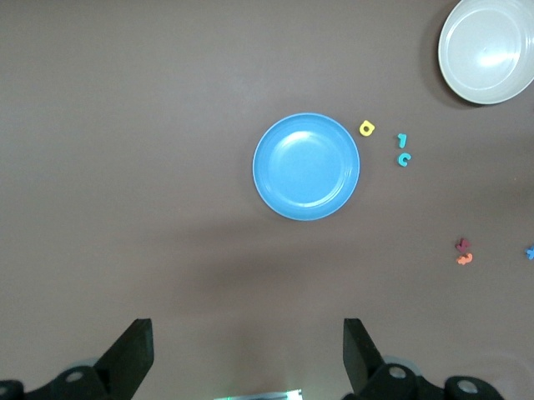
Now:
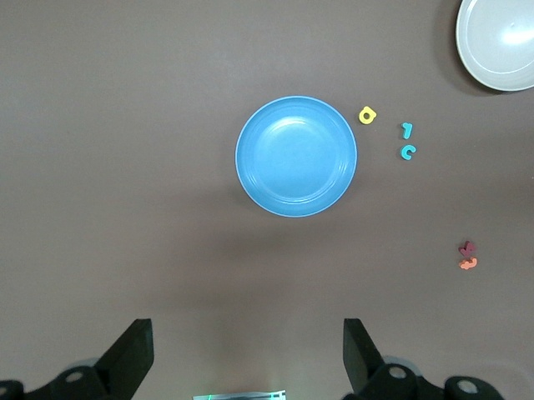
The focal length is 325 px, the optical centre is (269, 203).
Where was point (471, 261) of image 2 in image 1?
[466, 256]
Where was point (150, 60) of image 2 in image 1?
[176, 85]
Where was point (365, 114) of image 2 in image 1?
[365, 127]
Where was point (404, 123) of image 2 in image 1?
[399, 134]
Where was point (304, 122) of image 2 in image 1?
[312, 136]
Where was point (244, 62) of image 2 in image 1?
[258, 85]
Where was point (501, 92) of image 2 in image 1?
[480, 106]
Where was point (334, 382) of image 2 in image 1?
[347, 380]
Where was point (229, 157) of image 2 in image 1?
[246, 168]
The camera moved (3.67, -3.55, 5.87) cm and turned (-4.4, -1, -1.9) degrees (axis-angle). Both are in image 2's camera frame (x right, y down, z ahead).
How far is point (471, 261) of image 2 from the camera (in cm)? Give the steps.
Same point in image 1: (466, 256)
Lens distortion: small
With the camera's turn undone = (466, 256) rotated by (4.4, 1, 1.9) degrees = (470, 238)
Disparity in y = 238 - 261 = -23 px
Pixels from centre = 238 - 203 = 35 px
Depth = (focal length * move down - pixels from centre * move ahead) / disparity = (325 * (-3.55) - 35 * 5.87) / (-23) = (-1153.75 - 205.45) / (-23) = -1359.2 / (-23) = 59.1 cm
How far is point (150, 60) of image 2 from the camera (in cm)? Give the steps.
Same point in image 1: (176, 85)
Lens distortion: small
With the camera's turn undone = (176, 85) rotated by (4.4, 1, 1.9) degrees = (184, 53)
Disparity in x = 184 - 150 = 34 px
Pixels from centre = 184 - 269 = -85 px
Depth = (focal length * move right - pixels from centre * move ahead) / disparity = (325 * 3.67 - (-85) * 5.87) / 34 = (1192.75 - (-498.95)) / 34 = 1691.7 / 34 = 49.8 cm
